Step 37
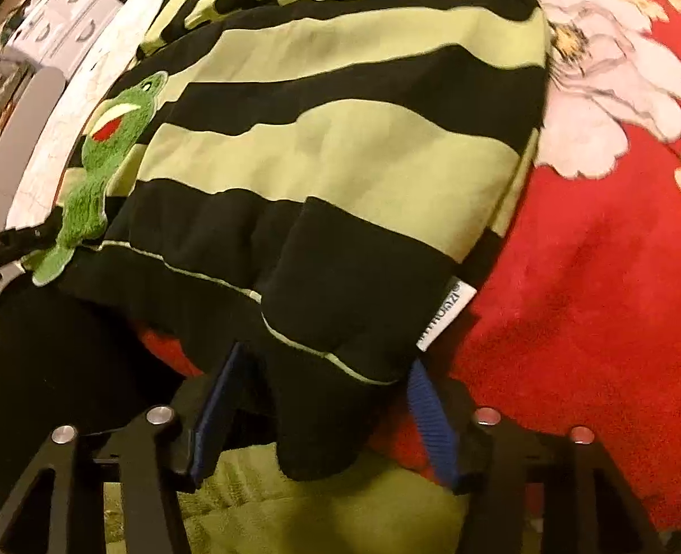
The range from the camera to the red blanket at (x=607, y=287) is 88 mm.
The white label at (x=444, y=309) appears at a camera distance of 101 mm.
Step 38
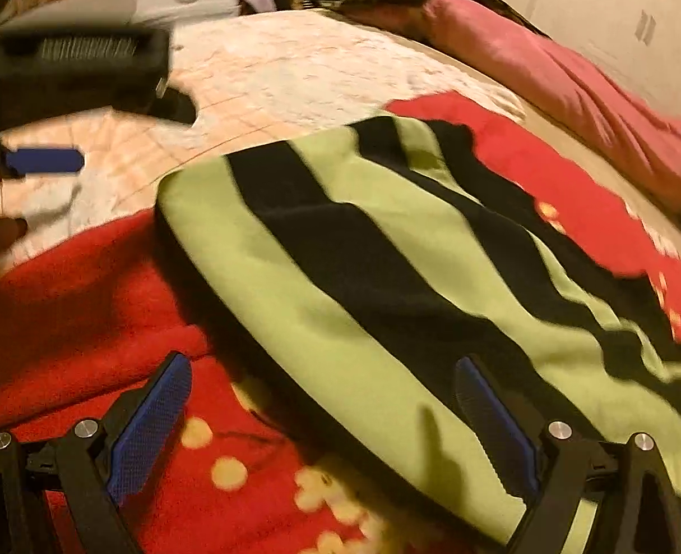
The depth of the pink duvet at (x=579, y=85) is 504 mm.
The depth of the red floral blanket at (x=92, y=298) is 133 mm.
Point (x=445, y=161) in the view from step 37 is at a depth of 106 mm.
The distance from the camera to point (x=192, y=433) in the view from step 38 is 115 mm.
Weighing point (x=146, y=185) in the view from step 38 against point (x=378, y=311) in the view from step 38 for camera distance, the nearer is point (x=378, y=311) in the view from step 38.
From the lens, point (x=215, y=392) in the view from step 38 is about 128 mm away.
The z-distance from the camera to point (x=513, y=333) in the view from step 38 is 136 mm.
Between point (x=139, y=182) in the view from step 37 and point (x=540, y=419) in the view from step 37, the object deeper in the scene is point (x=139, y=182) in the view from step 37.
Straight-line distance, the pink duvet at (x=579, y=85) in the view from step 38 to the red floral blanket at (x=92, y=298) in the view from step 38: 830 mm.
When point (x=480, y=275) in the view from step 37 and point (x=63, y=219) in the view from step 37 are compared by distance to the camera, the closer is point (x=480, y=275) in the view from step 37.
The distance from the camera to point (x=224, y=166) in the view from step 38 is 163 mm.
